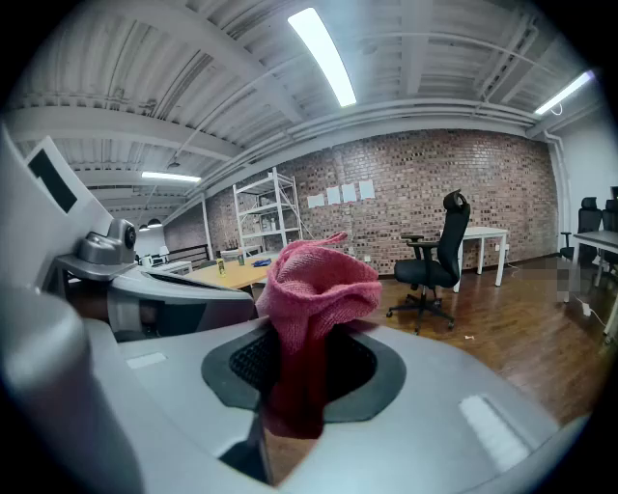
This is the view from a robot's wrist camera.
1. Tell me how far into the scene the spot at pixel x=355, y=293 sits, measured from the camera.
0.08 m
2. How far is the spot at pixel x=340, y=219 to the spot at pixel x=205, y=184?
3.54 m
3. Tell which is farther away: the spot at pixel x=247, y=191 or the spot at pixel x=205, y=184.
the spot at pixel x=205, y=184
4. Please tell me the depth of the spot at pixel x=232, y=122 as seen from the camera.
1.87 m
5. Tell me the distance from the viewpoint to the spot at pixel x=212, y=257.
3.95 m
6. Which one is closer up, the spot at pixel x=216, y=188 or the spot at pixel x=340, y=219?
the spot at pixel x=340, y=219
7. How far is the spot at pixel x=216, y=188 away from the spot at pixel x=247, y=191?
1.80 m
